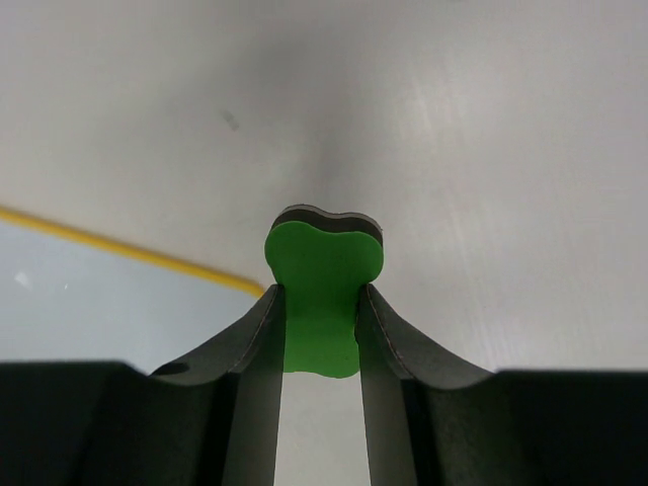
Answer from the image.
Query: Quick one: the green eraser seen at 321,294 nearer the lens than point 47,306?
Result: Yes
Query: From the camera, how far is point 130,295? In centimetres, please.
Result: Around 25.2 cm
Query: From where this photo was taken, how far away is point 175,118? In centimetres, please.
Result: Around 20.8 cm
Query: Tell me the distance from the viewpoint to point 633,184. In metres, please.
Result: Around 0.205 m
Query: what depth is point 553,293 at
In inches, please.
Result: Around 9.1 in
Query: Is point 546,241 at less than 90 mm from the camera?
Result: No
